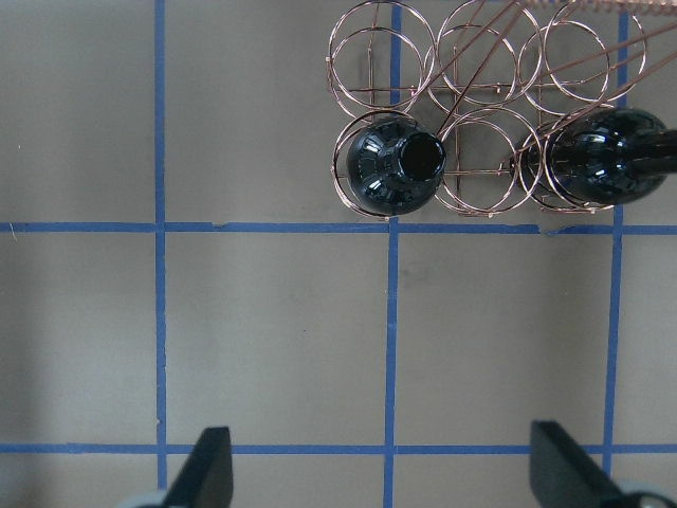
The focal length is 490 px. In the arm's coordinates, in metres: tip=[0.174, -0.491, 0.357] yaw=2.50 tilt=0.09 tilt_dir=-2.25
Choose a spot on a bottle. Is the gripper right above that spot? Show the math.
Bottle: at (396, 159)
Where the gripper would land: (352, 307)
Error right in the image ≈ 0.020 m
Error up in the image ≈ 0.109 m
Image right, in the arm's axes = (cos(yaw), sin(yaw)) = (cos(2.50), sin(2.50)) = (-0.801, 0.598)
Image up, in the arm's axes = (-sin(yaw), cos(yaw)) = (-0.598, -0.801)
Move = error right × image right + error up × image up = 0.020 × (-0.801, 0.598) + 0.109 × (-0.598, -0.801) = (-0.081, -0.075) m
New position = tip + move = (0.174, -0.491) + (-0.081, -0.075) = (0.093, -0.566) m
Length of the move = √((-0.081)² + (-0.075)²) = 0.110 m
Lined up (within 0.02 m)? 0.110 ≥ 0.02, so no
